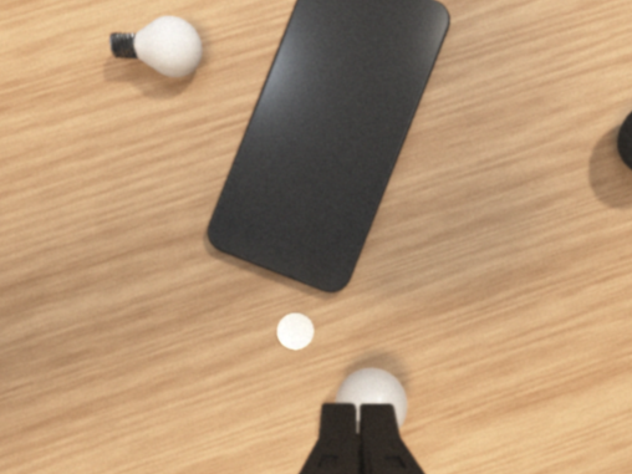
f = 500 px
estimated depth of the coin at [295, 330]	254 millimeters.
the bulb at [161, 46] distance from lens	235 millimeters.
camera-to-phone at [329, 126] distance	251 millimeters.
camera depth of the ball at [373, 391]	224 millimeters.
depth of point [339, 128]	251 millimeters.
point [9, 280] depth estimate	257 millimeters.
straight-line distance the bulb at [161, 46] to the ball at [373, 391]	182 millimeters.
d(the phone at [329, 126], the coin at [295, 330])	103 millimeters.
